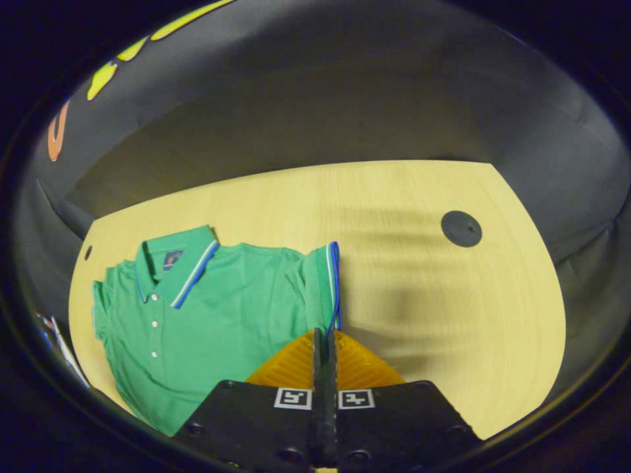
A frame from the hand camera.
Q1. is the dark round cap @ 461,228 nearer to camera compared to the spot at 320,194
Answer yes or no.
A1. yes

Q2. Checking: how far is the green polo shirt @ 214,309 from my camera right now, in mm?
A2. Its depth is about 188 mm.

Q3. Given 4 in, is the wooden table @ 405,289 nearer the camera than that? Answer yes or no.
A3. no

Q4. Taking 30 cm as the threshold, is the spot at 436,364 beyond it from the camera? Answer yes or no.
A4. no

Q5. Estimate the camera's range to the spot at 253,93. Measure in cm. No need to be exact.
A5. 17 cm from the camera.

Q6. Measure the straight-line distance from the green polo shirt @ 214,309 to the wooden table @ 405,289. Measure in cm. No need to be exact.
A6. approx 19 cm

